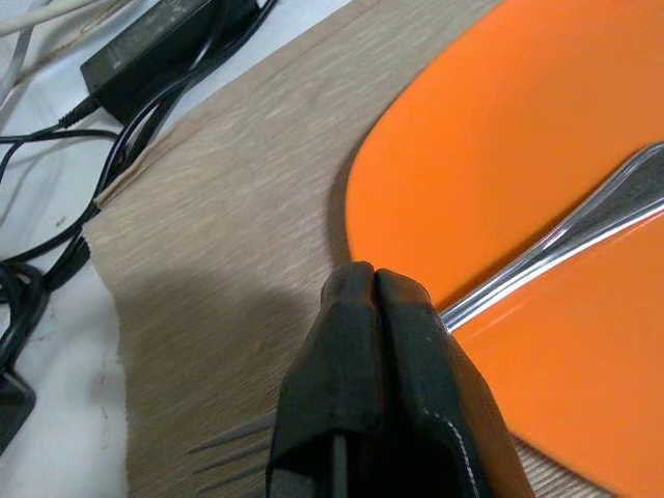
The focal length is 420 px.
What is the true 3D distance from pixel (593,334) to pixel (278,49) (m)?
0.240 metres

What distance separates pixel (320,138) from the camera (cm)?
21.2 centimetres

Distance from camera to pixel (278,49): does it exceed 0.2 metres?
Yes

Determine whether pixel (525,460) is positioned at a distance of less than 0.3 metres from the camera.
Yes

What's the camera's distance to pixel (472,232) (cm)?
15.0 centimetres

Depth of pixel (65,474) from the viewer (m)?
0.184 metres

